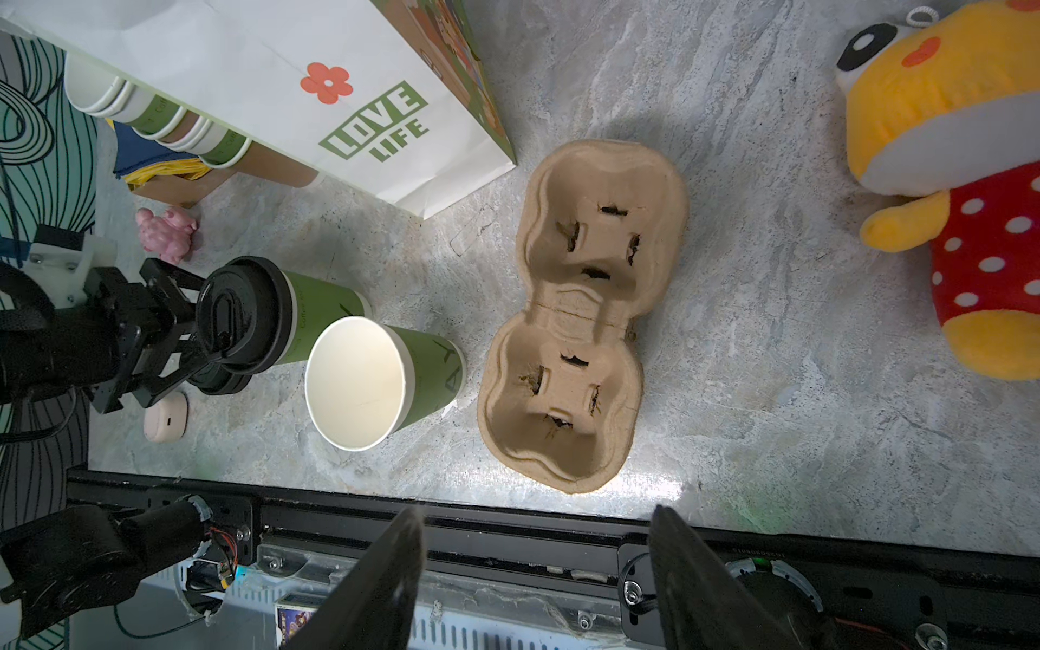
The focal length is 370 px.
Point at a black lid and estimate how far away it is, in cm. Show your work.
Pixel: (244, 305)
Endpoints: (245, 257), (245, 373)
Apparent size = 373 − 257 = 116 px
Actual size ≈ 8.7 cm
Distance = focal length × actual size ÷ apparent size = 370 × 8.7 ÷ 116 = 27.7 cm
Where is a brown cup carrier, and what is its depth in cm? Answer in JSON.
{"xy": [604, 204], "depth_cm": 27.3}
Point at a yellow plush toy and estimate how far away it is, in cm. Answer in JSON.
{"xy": [940, 86], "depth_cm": 18.8}
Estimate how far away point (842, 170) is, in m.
0.261
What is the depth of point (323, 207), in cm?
41.7
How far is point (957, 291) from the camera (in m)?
0.205
